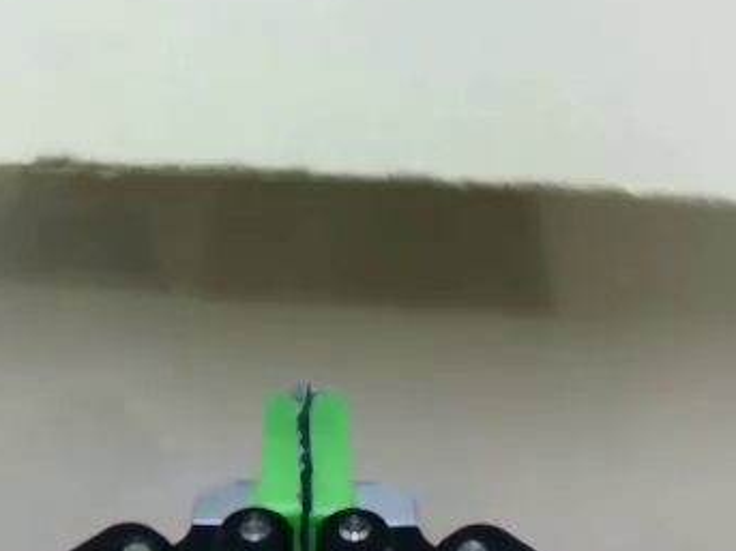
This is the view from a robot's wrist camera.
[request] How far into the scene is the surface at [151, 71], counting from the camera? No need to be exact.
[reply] 14 centimeters.
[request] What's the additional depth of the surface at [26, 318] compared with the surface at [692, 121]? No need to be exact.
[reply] 7 centimeters.
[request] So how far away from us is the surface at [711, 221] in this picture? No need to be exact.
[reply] 26 centimeters.
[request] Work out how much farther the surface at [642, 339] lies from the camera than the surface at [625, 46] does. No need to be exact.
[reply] 8 centimeters.
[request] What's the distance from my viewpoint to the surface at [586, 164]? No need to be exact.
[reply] 14 centimeters.
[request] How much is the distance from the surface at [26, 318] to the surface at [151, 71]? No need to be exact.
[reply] 11 centimeters.
